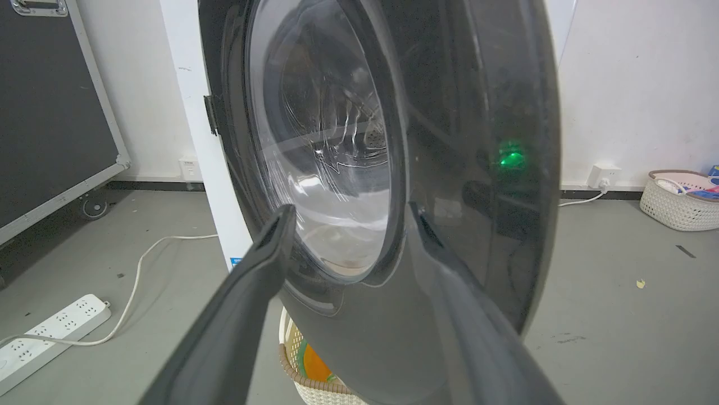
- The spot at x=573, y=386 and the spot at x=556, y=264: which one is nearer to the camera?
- The spot at x=573, y=386.
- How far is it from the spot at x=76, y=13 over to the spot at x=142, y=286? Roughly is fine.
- 0.89 m.
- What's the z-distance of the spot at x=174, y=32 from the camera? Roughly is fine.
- 0.40 m.
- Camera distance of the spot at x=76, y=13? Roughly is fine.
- 0.82 m.
